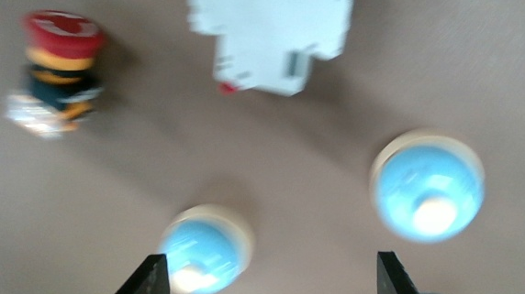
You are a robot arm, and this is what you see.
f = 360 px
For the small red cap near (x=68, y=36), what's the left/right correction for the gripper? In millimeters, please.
Left: 121 millimeters
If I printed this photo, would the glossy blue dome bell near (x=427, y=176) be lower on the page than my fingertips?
Nope
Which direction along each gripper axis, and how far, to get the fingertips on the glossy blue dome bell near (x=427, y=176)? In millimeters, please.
Right: 83 millimeters, up: 30 millimeters, forward: 33 millimeters
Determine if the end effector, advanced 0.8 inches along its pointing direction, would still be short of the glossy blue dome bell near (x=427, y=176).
Yep
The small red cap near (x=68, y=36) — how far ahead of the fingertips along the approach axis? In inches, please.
2.2 inches
